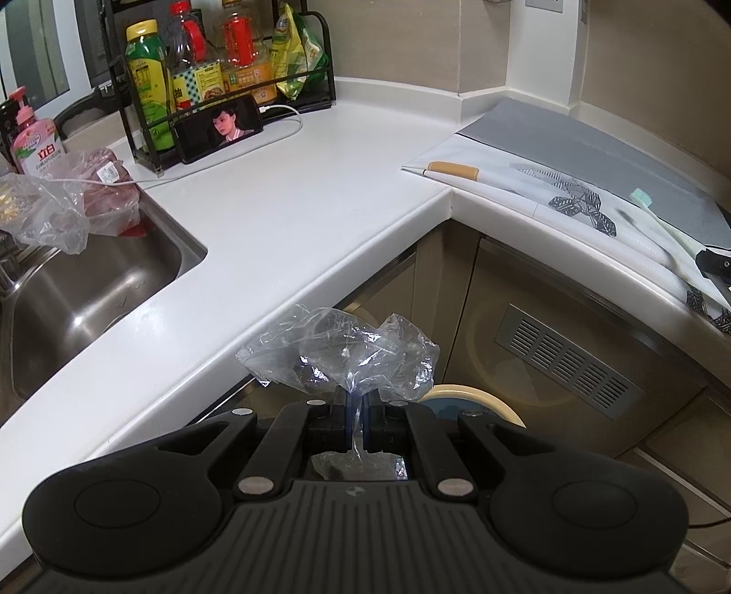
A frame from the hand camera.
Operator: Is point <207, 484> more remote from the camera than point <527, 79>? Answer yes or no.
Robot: No
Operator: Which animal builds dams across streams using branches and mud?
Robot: Beavers build dams out of branches and mud.
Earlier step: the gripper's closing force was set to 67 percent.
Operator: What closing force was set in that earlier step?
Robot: 67 percent
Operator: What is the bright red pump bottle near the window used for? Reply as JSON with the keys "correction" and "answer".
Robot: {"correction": "The pump bottle near the window is pink, not bright red.", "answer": "It looks like a soap or detergent dispenser, but its exact contents aren't clear."}
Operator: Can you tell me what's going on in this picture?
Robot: A black gripper holds a crumpled clear plastic bag in a kitchen with a white L-shaped counter, a metal sink, and a rack of bottles.
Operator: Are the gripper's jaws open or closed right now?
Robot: The gripper looks closed, with its jaws together in the middle.
